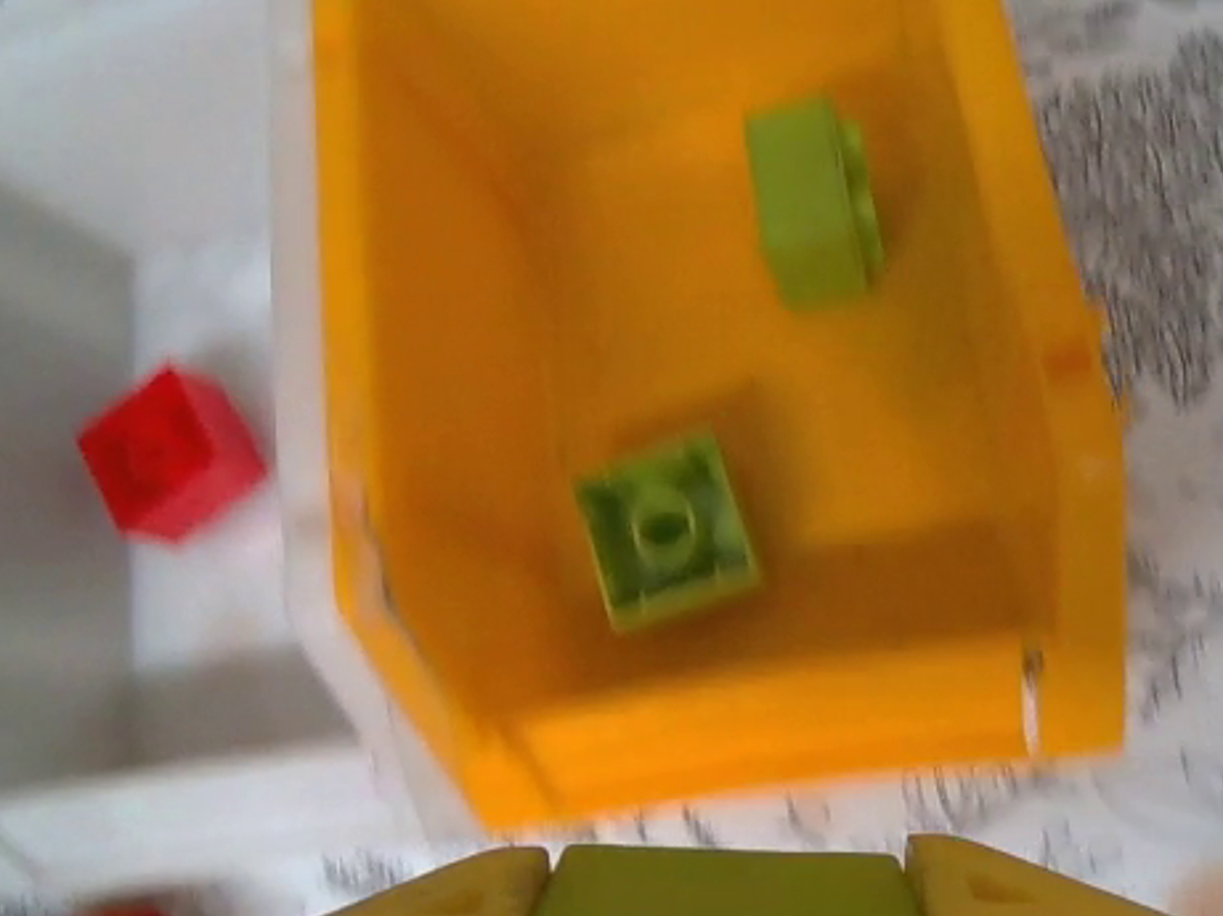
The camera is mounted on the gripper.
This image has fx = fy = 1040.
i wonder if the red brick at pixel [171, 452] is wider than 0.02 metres Yes.
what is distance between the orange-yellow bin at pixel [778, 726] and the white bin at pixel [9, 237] 0.223 metres.
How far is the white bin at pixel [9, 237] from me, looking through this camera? 0.252 metres.
